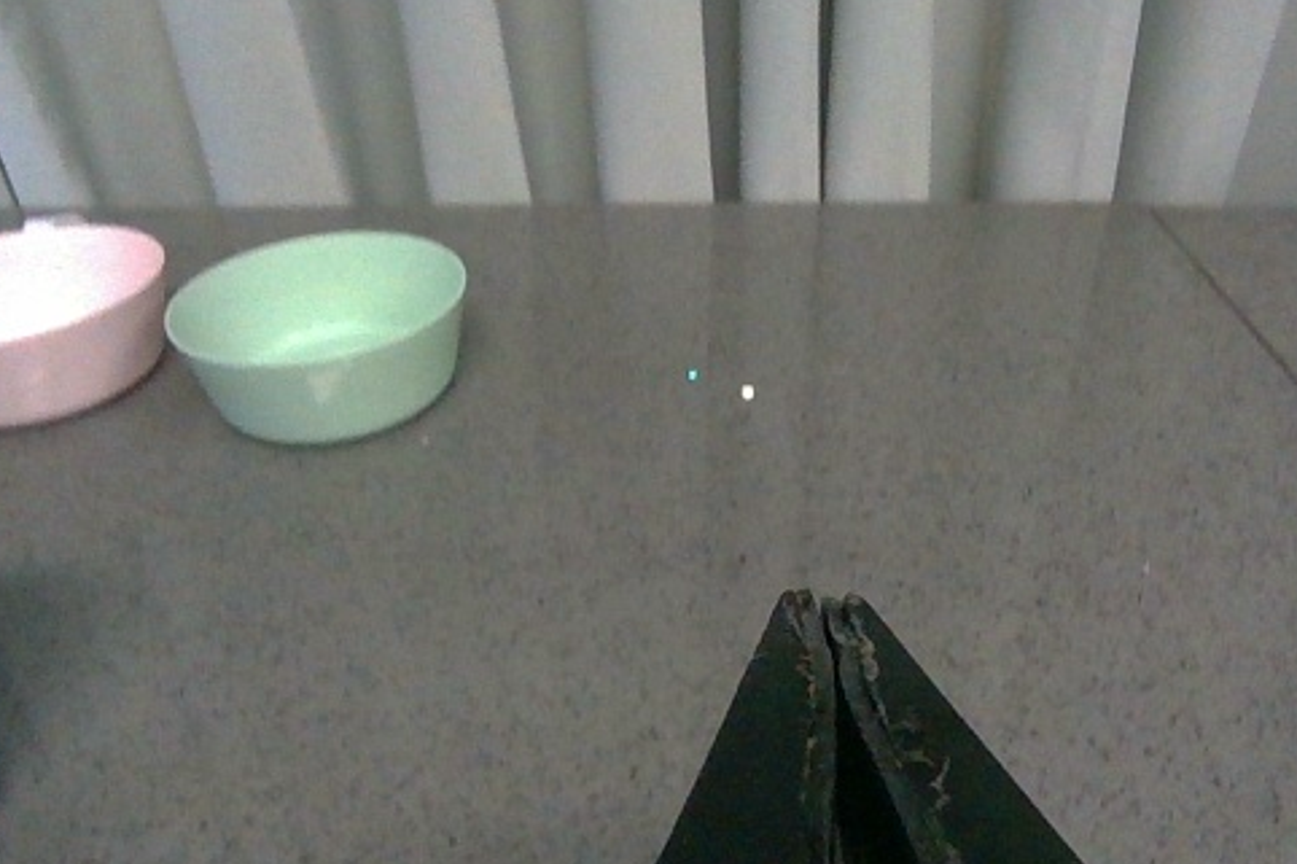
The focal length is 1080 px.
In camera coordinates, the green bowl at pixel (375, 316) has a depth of 19.6 inches.
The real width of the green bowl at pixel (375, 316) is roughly 4.4 inches.
